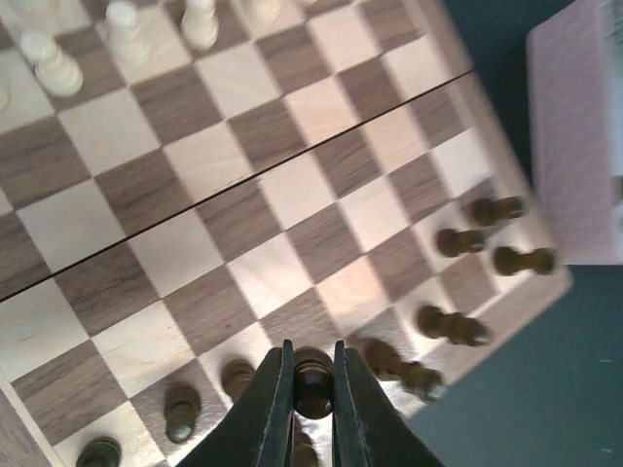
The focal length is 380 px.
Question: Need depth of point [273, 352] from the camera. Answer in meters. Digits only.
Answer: 0.09

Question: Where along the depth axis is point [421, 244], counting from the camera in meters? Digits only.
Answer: 0.20

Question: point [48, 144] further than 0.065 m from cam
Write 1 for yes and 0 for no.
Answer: 1

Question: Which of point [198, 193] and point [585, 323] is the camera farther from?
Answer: point [585, 323]

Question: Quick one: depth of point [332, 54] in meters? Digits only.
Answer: 0.19

